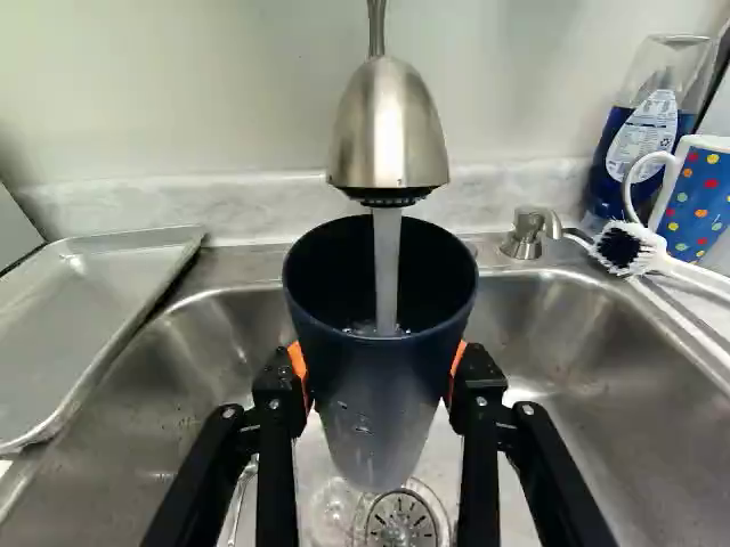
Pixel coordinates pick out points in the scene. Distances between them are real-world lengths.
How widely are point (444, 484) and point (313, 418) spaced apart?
0.201 meters

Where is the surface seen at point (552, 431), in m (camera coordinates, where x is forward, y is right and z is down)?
(0.109, 0.072, 0.060)

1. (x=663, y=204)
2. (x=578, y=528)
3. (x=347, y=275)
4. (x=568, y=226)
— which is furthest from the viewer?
(x=568, y=226)

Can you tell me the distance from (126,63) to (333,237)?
1.371ft

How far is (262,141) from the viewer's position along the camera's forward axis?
38.1cm

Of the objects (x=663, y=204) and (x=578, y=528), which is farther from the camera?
(x=663, y=204)

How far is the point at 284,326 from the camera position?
14.59 inches

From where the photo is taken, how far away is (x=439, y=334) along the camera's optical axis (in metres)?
0.091

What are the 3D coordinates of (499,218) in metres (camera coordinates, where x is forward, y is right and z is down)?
(0.440, 0.199, -0.106)

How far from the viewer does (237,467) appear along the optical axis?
0.380 feet

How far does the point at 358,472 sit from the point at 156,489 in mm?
263

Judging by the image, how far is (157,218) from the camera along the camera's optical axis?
40.6cm

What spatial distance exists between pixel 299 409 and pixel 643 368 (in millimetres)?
359

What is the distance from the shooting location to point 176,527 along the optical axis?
3.12 inches

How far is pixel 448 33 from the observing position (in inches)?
12.67

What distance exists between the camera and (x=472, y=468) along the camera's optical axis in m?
0.096

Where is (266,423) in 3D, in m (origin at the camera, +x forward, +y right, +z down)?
(0.114, -0.046, 0.058)

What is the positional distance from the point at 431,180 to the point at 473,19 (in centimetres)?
35.7

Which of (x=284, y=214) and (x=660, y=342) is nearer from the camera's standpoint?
(x=660, y=342)

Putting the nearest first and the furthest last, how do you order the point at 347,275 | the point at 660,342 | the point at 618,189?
1. the point at 347,275
2. the point at 660,342
3. the point at 618,189

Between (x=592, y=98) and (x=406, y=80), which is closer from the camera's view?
(x=406, y=80)

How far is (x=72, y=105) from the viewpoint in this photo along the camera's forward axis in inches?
13.32

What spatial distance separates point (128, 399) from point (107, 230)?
30.3 cm
